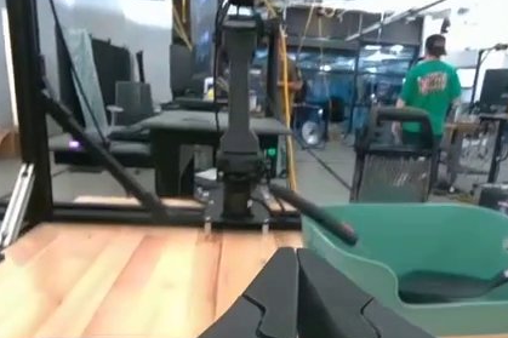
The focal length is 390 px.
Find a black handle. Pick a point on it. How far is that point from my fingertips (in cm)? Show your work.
Where the fingertips would meet: pixel (301, 264), depth: about 10.9 cm
Black handle: pixel (284, 194), depth: about 46.3 cm
Ahead = object depth - fingertip depth = 46.3 - 10.9 = 35.4 cm
Right of the fingertips: about 1.4 cm
Down from the fingertips: about -2.3 cm
Distance = sqrt(ahead^2 + right^2 + down^2) = sqrt(35.4^2 + 1.4^2 + (-2.3)^2) = 35.5 cm
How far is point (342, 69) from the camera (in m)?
5.938
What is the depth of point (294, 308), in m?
0.071
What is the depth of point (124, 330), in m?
0.426
